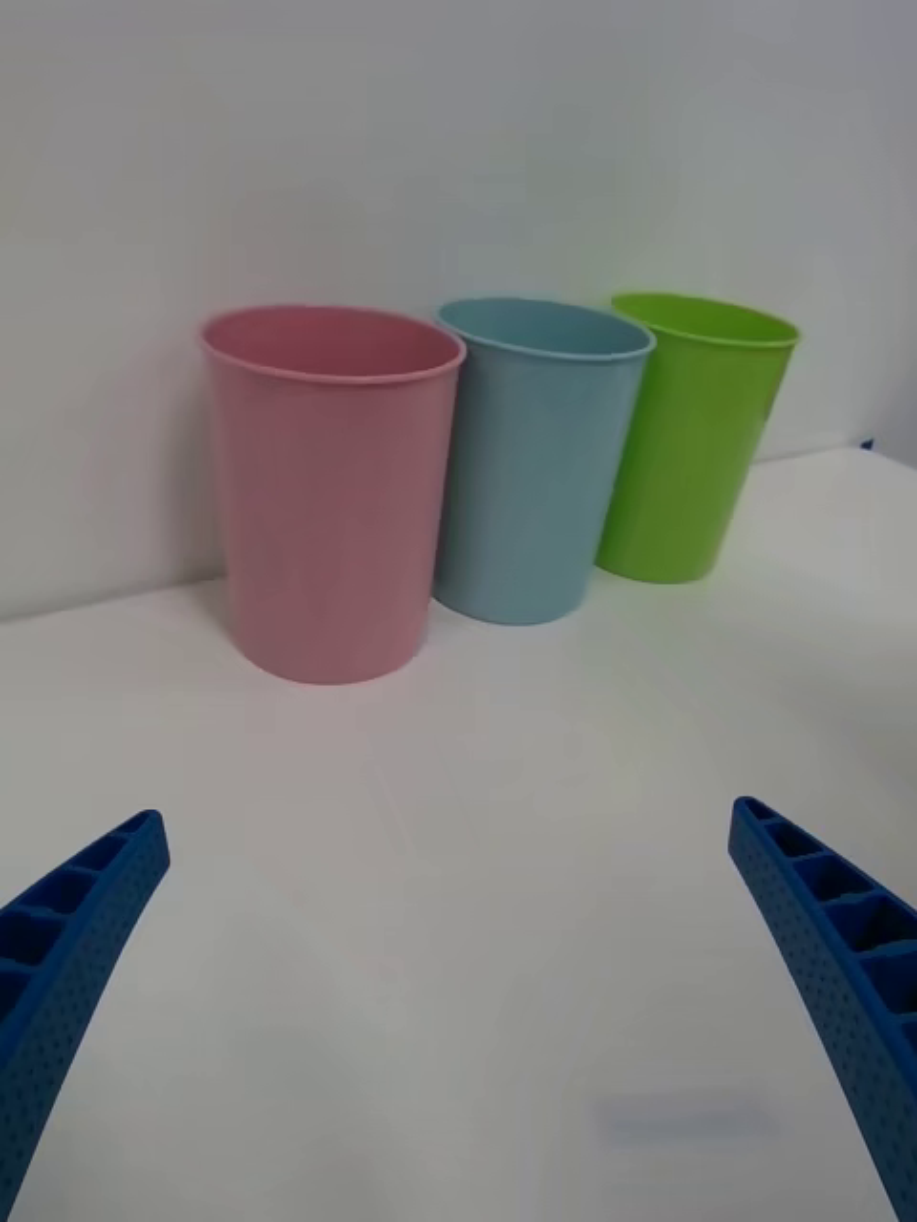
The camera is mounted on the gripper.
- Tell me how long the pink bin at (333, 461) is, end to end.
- 10.4 inches.
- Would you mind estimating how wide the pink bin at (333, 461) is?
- 5.7 inches.
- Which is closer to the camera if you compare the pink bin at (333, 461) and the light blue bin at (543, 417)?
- The pink bin.
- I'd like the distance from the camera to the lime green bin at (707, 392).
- 23.4 inches.
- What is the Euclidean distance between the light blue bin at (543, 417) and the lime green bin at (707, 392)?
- 6.5 inches.
